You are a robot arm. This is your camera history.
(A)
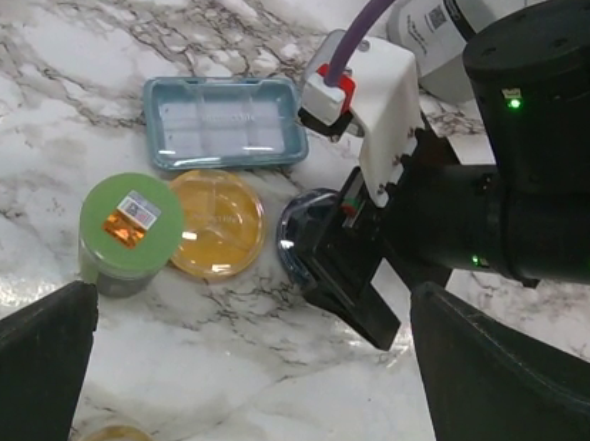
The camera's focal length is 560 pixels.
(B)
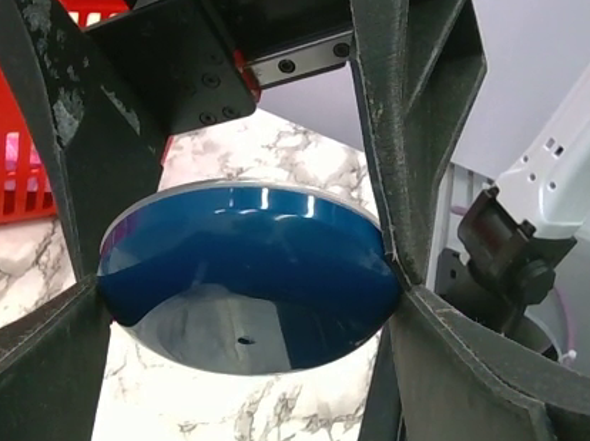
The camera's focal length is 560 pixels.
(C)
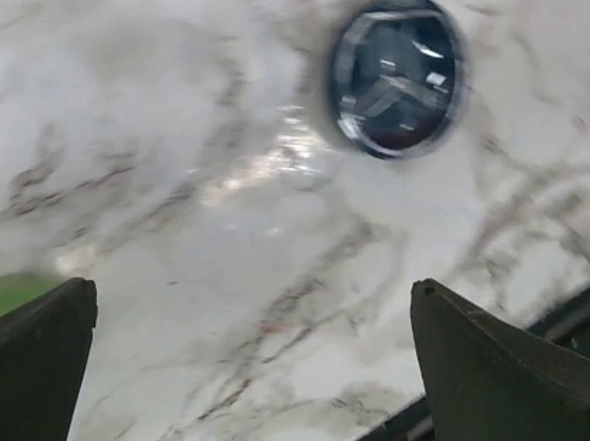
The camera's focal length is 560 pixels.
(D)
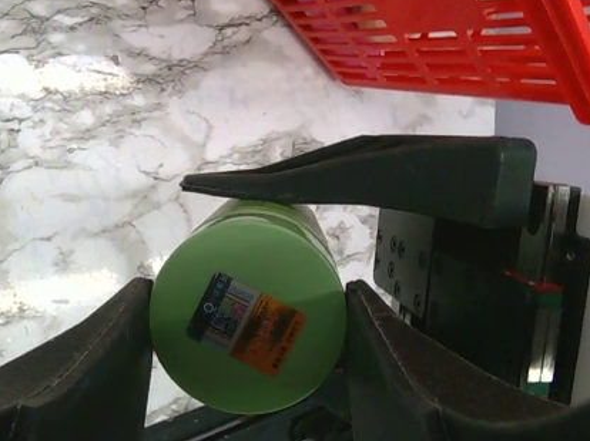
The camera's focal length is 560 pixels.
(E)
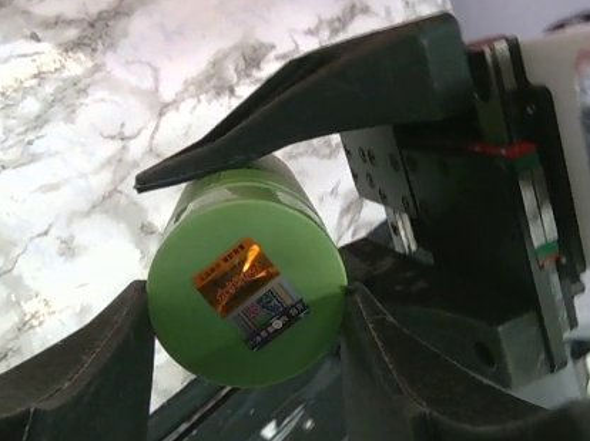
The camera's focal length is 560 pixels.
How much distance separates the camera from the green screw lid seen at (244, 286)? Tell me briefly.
The depth is 0.133 m.
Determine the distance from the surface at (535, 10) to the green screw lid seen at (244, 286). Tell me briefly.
Estimated: 0.654 m.
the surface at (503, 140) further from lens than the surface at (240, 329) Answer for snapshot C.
Yes.
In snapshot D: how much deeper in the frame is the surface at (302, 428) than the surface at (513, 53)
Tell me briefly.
0.181 m farther.
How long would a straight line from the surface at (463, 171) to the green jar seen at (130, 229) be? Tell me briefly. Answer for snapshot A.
Roughly 0.168 m in a straight line.
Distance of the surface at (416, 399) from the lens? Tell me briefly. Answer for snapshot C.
I'd estimate 0.328 m.
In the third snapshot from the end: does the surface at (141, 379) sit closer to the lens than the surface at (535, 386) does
No.
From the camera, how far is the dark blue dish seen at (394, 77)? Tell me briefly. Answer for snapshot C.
Around 0.262 m.
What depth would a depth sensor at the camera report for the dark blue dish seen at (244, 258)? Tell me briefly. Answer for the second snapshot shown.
It's about 0.110 m away.
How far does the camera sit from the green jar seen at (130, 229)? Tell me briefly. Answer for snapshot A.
It's 0.263 m away.
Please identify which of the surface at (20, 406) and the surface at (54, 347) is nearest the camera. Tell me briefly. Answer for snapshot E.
The surface at (20, 406) is closer.
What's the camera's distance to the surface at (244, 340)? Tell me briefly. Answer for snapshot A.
Roughly 0.377 m.
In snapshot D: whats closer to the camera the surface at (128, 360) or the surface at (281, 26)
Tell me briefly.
The surface at (128, 360) is closer.
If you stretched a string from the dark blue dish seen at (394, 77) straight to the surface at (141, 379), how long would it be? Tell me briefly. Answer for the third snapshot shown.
approx 0.180 m
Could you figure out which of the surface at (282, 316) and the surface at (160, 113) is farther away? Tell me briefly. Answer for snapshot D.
It would be the surface at (160, 113).
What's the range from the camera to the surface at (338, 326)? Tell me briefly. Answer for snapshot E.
Approximately 0.137 m.
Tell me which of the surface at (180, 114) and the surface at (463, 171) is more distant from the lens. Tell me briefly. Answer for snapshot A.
The surface at (180, 114), I'd say.
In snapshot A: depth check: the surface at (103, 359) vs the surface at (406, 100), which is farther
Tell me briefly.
The surface at (103, 359) is the farther one.
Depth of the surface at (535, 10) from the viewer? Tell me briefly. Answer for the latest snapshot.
Around 0.656 m.
